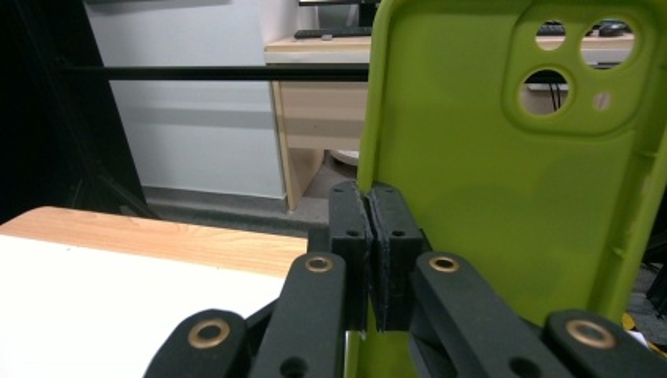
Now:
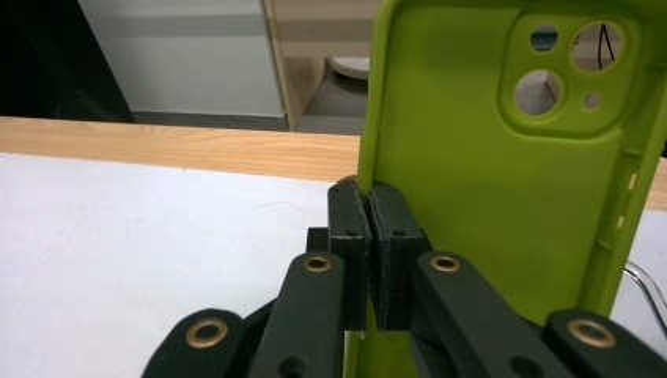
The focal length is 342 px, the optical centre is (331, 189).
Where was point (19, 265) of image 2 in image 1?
[94, 343]
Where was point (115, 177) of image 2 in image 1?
[162, 272]
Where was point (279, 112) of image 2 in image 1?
[280, 194]
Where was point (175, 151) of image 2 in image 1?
[205, 249]
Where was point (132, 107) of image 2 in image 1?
[144, 183]
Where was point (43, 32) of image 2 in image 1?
[81, 120]
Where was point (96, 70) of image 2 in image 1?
[120, 152]
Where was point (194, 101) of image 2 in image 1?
[202, 180]
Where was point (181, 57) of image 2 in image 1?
[196, 142]
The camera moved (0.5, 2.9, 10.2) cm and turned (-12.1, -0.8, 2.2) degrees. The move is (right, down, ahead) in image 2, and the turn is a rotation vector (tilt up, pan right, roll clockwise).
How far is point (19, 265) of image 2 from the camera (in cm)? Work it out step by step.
In image 1: (94, 343)
Lens distortion: small
With the camera's turn undone = (94, 343) rotated by (12.1, 0.8, -2.2) degrees = (121, 270)
Parallax in x = 121 − 19 = 102 px
Pixels from centre = 121 − 331 = -210 px
Depth = (focal length × move right − pixels from centre × move ahead) ÷ parallax = (342 × 0.5 − (-210) × 10.2) ÷ 102 = (171 − (-2142)) ÷ 102 = 2313 ÷ 102 = 22.7 cm
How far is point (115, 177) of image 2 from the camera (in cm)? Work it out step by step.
In image 1: (162, 272)
Lens distortion: small
With the camera's turn undone = (162, 272) rotated by (12.1, 0.8, -2.2) degrees = (175, 204)
Parallax in x = 175 − 115 = 60 px
Pixels from centre = 175 − 331 = -156 px
Depth = (focal length × move right − pixels from centre × move ahead) ÷ parallax = (342 × 0.5 − (-156) × 10.2) ÷ 60 = (171 − (-1591.2)) ÷ 60 = 1762.2 ÷ 60 = 29.4 cm
